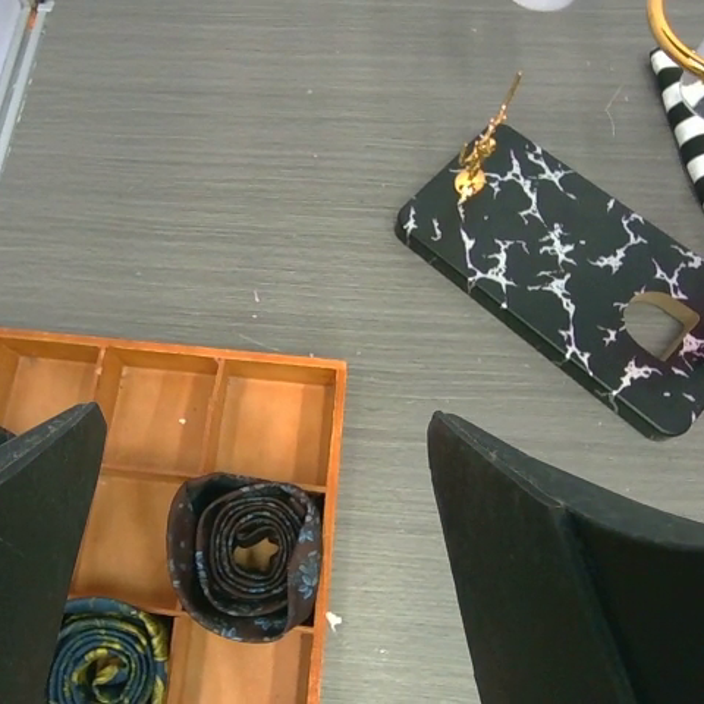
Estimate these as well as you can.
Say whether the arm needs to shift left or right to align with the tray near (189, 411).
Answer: Looks like left.
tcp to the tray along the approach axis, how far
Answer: Roughly 16.0 centimeters ahead of the tips.
